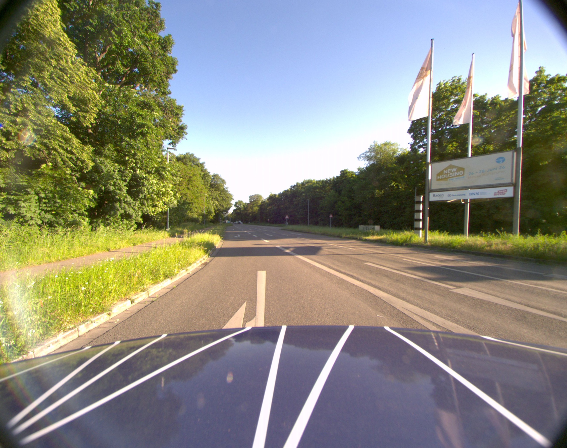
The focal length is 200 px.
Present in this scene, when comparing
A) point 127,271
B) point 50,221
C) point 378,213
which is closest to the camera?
point 127,271

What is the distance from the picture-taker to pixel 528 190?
20.6 m

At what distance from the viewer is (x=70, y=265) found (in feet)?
23.4

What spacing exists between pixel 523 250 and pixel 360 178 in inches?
1718

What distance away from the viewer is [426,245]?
35.5ft

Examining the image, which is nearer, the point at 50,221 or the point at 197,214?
the point at 50,221

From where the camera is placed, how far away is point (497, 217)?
21403mm

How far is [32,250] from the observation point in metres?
7.26

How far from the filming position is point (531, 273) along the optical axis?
595 centimetres

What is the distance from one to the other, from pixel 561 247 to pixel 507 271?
2.20 m

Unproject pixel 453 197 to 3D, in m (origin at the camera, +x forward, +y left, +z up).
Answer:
(10.30, -8.71, 1.46)

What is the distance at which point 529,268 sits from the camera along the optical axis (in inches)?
259

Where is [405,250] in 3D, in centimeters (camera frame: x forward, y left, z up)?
(1077, -651, -129)

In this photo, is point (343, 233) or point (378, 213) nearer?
point (343, 233)

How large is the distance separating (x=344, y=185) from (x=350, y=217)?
576 inches

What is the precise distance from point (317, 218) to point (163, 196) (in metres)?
49.8

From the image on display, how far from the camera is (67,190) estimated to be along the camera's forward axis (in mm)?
11114

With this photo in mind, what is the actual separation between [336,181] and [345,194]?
1322 centimetres

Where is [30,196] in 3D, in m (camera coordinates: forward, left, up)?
(8.56, 10.94, 1.29)

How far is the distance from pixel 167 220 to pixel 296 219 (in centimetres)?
5310

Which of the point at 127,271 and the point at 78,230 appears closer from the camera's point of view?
the point at 127,271

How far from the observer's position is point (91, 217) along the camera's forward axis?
14.7 meters

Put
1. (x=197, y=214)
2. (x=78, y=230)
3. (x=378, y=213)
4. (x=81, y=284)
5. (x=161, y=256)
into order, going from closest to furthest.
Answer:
1. (x=81, y=284)
2. (x=161, y=256)
3. (x=78, y=230)
4. (x=378, y=213)
5. (x=197, y=214)
